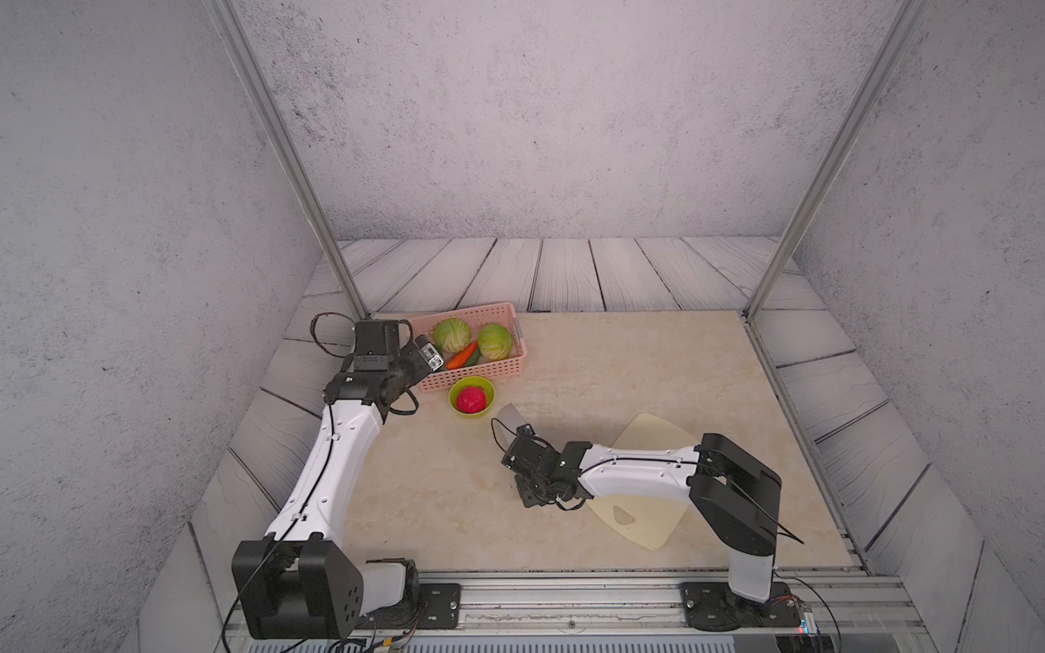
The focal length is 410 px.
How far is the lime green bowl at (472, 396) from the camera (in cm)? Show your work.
Actual size ≈ 11.7 cm
Endpoints: (447, 396), (496, 396)
Size in pixels = 496 − 447 = 49 px
Distance from the camera = focal length × actual size ÷ size in pixels = 410 × 11.7 ÷ 49 = 97.9 cm
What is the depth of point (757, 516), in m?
0.469
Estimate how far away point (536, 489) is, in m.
0.752
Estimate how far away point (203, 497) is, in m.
0.673
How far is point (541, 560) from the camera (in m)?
0.804
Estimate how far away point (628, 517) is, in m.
0.850
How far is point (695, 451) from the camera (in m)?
0.512
